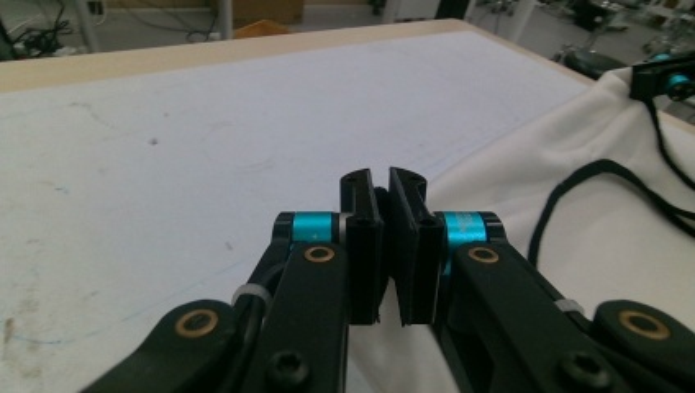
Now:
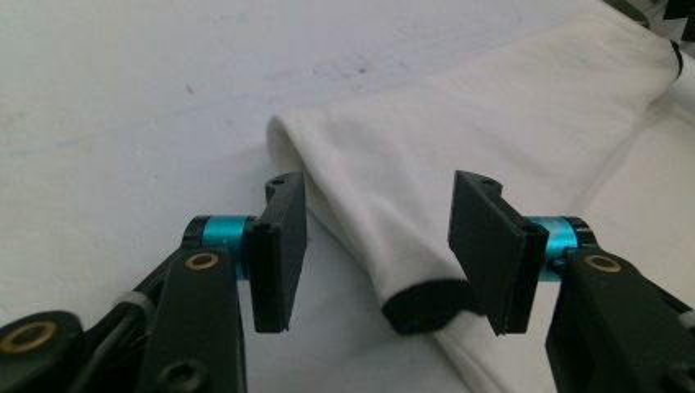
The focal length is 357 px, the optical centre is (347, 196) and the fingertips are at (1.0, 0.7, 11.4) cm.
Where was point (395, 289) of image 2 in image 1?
out of view
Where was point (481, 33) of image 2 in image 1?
[481, 141]
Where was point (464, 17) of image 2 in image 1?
[464, 126]
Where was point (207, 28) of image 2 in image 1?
[240, 180]
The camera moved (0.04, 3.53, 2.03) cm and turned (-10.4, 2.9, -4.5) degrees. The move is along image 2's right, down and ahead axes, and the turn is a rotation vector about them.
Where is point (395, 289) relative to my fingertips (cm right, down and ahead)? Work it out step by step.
In image 1: out of view, so can't triangulate
Depth ≈ 10.9 cm
Right of the camera = (x - centre x) * depth / focal length = (395 - 347) * 10.9 / 357 = 1.5 cm
Down from the camera = (y - centre y) * depth / focal length = (289 - 196) * 10.9 / 357 = 2.8 cm
From the fingertips = (right, down, depth) - fingertips = (1.5, 2.8, 10.9) - (1.0, 0.7, 11.4) = (0.5, 2.1, -0.5) cm
If I closed now, would that point be between the fingertips? no
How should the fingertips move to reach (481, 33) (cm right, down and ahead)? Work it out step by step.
In image 1: (481, 141)
Lens distortion: small
With the camera's turn undone = (481, 141) rotated by (10.4, -2.9, 4.5) degrees = (473, 84)
Shift in y = 84 - 33 = 51 px
Pixels from centre = 84 - 196 = -112 px
Depth = (focal length * move down - pixels from centre * move ahead) / shift = (357 * 3.53 - (-112) * 2.03) / 51 = (1260.21 - (-227.36)) / 51 = 1487.57 / 51 = 29.2 cm
Right of the camera ≈ 11.0 cm
Down from the camera ≈ -13.5 cm
From the fingertips = (right, down, depth) - fingertips = (11.0, -13.5, 29.2) - (1.0, 0.7, 11.4) = (10.0, -14.2, 17.8) cm
If I closed now, would that point be between the fingertips? no
